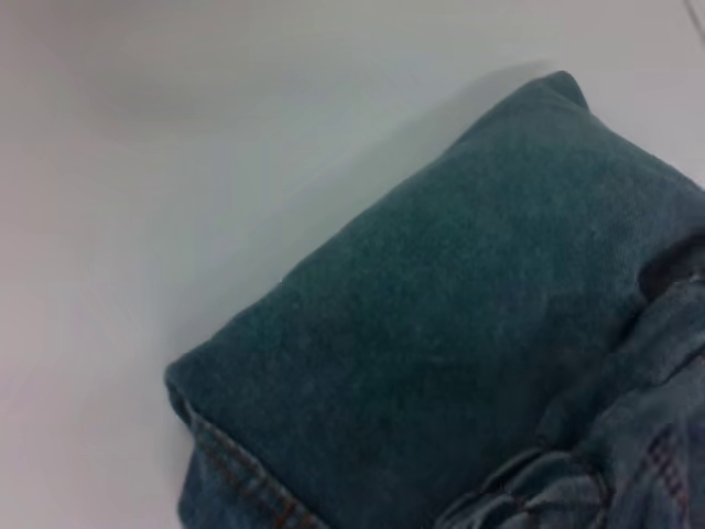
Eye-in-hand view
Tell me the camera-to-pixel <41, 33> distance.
Somewhere near 20.7 centimetres.
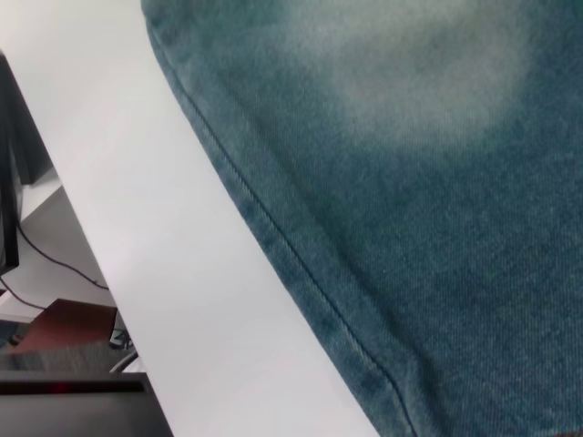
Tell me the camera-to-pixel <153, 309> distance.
Somewhere near 27.1 centimetres.
